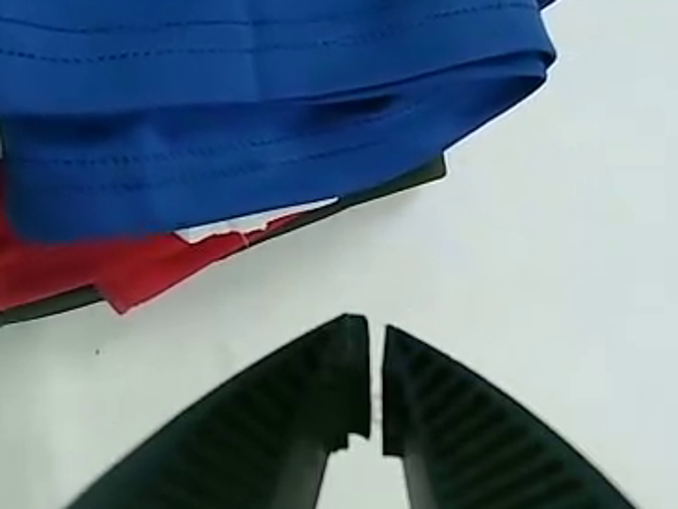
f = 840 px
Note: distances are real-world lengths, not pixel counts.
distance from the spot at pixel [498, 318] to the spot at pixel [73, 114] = 6.2 inches.
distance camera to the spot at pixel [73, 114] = 7.0 inches.
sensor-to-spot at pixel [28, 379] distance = 9.7 inches.
